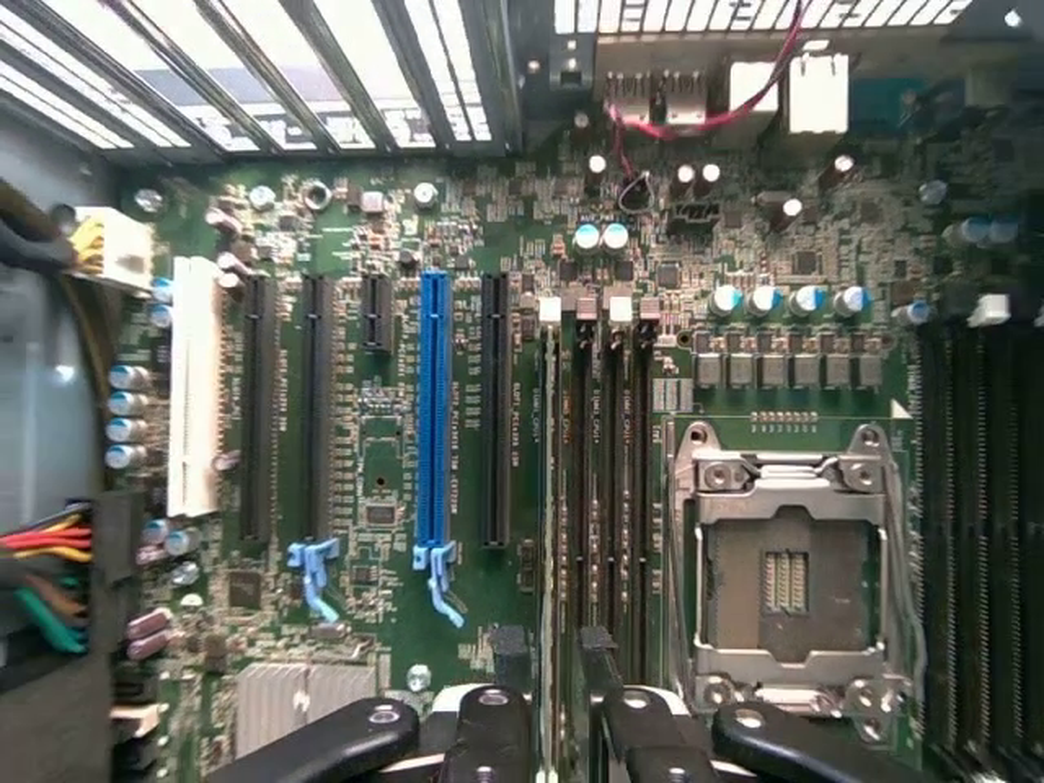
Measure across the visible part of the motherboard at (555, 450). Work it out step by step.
Physical span ≈ 27.6 cm
Edge pixels: (106, 458), (922, 444)
Span in pixels = √((922 - 106)² + (458 - 444)²) = 816 px
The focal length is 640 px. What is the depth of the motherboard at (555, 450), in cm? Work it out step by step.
Distance from the camera = focal length · physical span / span in pixels = 640 · 27.6 / 816 = 21.6 cm
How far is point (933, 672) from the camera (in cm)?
20.7
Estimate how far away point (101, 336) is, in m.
0.223
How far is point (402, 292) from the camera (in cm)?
22.4
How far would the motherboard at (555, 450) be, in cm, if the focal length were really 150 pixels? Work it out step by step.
Distance from the camera = focal length · physical span / span in pixels = 150 · 27.6 / 816 = 5.1 cm
